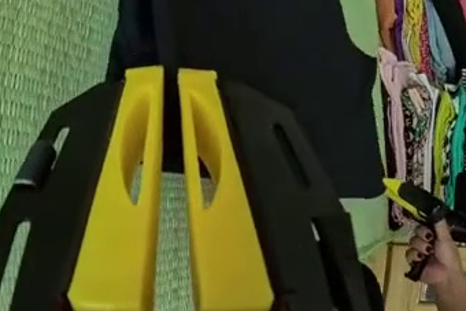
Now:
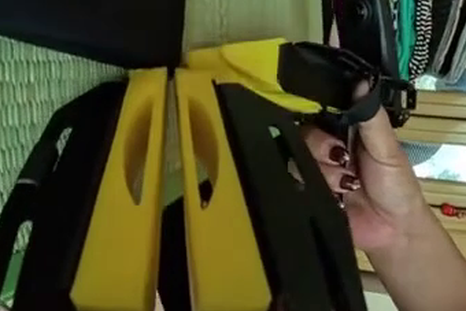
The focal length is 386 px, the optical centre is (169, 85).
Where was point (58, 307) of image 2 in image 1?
on the gripper
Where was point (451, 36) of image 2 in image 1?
out of view
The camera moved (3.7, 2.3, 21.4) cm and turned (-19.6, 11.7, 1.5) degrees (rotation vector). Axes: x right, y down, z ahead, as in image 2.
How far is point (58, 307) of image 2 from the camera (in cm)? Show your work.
Same point in image 1: it moves with the camera, so can't triangulate
Depth ≈ 6.0 cm
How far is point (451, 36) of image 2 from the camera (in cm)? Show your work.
Same point in image 1: out of view, so can't triangulate
Depth ≈ 101.1 cm
